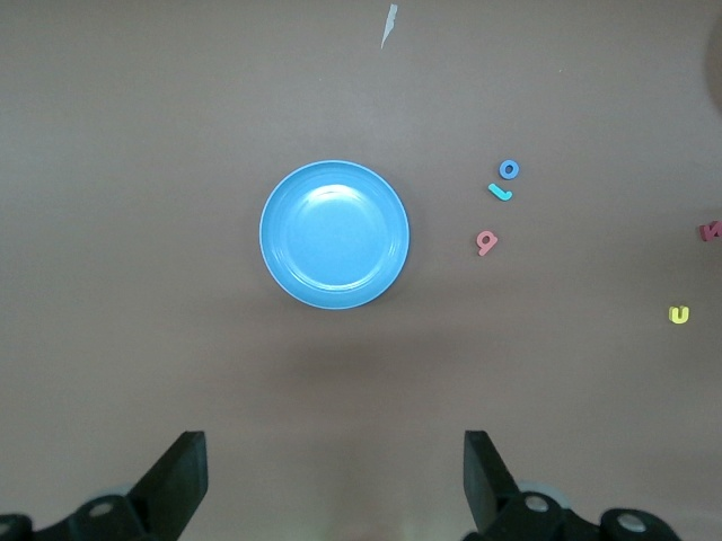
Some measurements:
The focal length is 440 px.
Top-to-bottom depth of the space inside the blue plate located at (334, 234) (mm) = 18
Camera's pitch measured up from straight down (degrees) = 10
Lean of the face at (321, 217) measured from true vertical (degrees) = 89
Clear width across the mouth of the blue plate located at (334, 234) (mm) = 184
